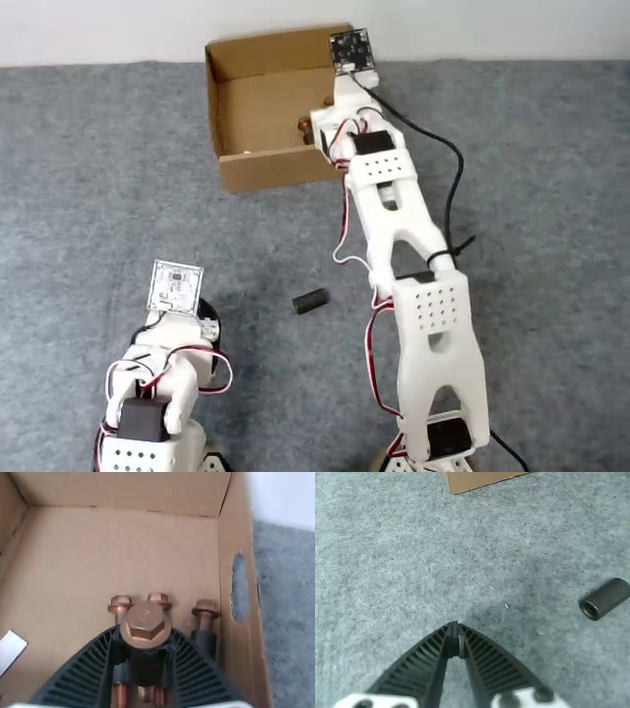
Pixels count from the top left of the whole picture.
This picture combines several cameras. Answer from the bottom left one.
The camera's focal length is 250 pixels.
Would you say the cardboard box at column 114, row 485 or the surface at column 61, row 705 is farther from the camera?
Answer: The cardboard box at column 114, row 485.
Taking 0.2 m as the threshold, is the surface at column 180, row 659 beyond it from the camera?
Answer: No.
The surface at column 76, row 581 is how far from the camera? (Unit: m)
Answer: 0.217 m from the camera.
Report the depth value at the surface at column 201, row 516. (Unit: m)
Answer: I'd say 0.244 m.
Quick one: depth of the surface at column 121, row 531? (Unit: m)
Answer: It's roughly 0.240 m from the lens.
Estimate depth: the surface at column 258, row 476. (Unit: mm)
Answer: Its depth is about 217 mm.
